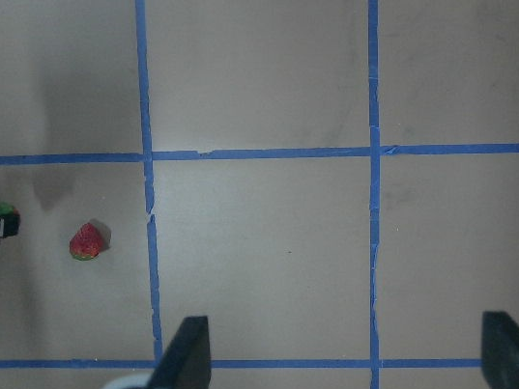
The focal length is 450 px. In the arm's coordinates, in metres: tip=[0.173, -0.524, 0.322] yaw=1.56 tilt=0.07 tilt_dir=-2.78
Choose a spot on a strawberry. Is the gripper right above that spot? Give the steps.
Strawberry: at (87, 243)
Where the gripper would land: (331, 205)
Error right in the image ≈ -0.256 m
Error up in the image ≈ -0.032 m
Image right, in the arm's axes = (cos(yaw), sin(yaw)) = (cos(1.56), sin(1.56)) = (0.011, 1.000)
Image up, in the arm's axes = (-sin(yaw), cos(yaw)) = (-1.000, 0.011)
Move = error right × image right + error up × image up = -0.256 × (0.011, 1.000) + (-0.032) × (-1.000, 0.011) = (0.029, -0.256) m
New position = tip + move = (0.173, -0.524) + (0.029, -0.256) = (0.202, -0.780) m
Length of the move = √(0.029² + (-0.256)²) = 0.258 m
Lined up (within 0.02 m)? 0.258 ≥ 0.02, so no
